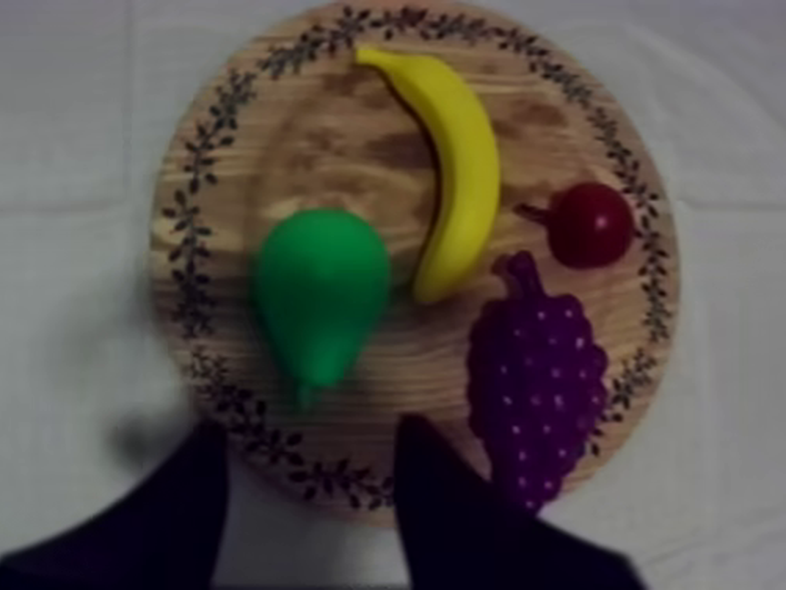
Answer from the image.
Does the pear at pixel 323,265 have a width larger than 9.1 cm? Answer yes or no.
No

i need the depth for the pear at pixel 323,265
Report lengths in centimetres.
26.2 cm

